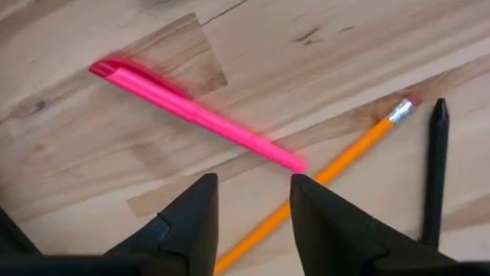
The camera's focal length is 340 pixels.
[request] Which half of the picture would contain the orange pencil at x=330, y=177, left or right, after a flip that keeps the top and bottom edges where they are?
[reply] left
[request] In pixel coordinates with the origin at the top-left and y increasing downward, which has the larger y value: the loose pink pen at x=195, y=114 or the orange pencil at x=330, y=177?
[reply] the orange pencil
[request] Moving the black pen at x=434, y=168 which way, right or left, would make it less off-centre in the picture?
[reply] left
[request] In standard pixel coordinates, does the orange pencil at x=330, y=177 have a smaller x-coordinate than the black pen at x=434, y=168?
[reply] yes
